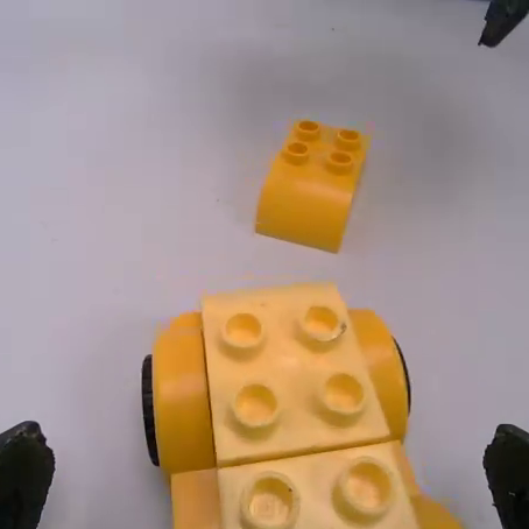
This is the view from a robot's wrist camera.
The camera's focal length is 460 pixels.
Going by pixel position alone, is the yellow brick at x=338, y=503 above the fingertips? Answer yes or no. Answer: no
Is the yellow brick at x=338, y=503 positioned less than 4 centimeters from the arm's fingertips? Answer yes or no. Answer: yes
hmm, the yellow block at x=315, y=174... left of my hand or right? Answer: right
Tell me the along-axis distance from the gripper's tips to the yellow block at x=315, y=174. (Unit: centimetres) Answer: 9.4 centimeters
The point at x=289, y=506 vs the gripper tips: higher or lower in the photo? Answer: lower
